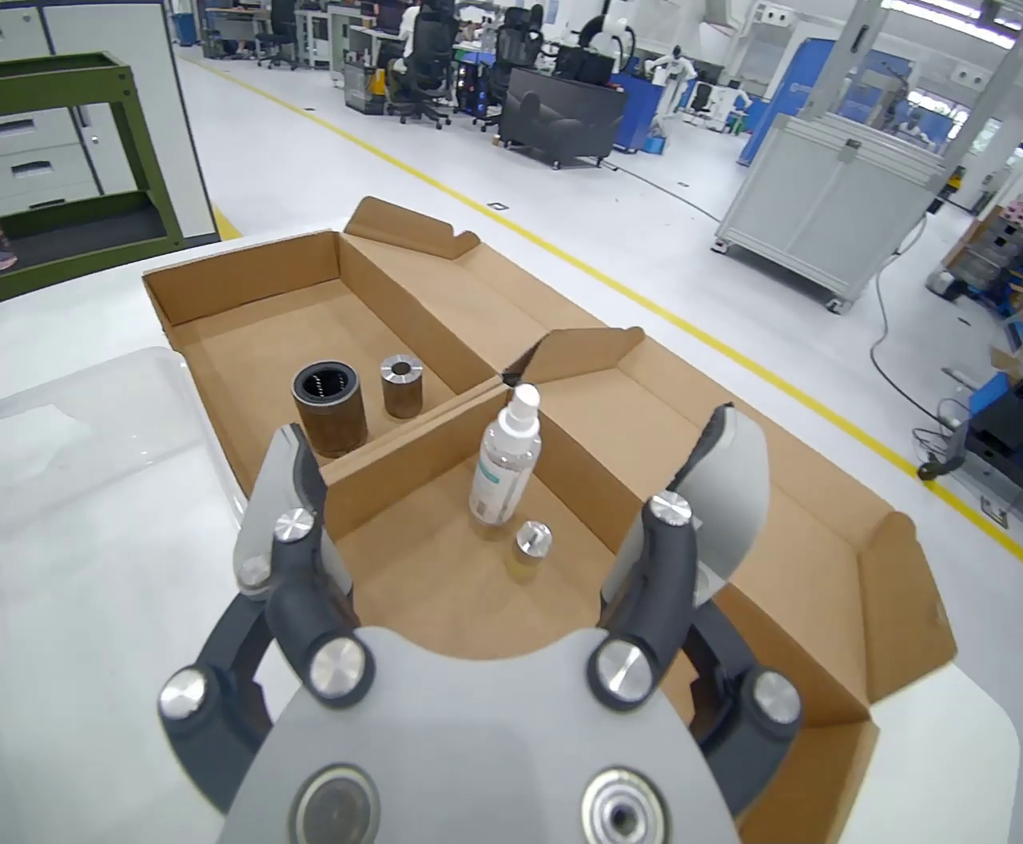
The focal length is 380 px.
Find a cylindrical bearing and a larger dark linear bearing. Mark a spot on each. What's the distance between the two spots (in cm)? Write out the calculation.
Cylindrical bearing: at (403, 370), depth ≈ 36.6 cm
Larger dark linear bearing: at (328, 391), depth ≈ 32.2 cm
Gap across the image ≈ 5.6 cm
Depth gap = 36.6 − 32.2 = 4.4 cm
Straight-line distance = √(gap across the image² + depth gap²) = √(5.6² + 4.4²) = 7.1 cm
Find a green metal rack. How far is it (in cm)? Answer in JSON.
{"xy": [105, 232], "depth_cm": 83.8}
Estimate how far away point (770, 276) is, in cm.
263.9
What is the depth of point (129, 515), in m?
0.283
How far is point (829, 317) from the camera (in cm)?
232.3
